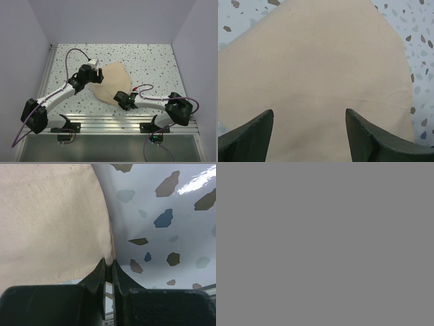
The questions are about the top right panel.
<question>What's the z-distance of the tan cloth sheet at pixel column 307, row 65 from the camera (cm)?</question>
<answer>Roughly 29.7 cm from the viewpoint.</answer>
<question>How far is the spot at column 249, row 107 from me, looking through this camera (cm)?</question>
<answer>Maybe 26.3 cm.</answer>
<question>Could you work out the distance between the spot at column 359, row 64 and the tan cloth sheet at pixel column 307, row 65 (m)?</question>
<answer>roughly 0.101 m</answer>
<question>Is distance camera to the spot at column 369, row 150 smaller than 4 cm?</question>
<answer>no</answer>
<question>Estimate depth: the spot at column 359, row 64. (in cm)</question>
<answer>It's 32.6 cm away.</answer>
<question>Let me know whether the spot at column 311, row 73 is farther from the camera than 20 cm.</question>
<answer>yes</answer>
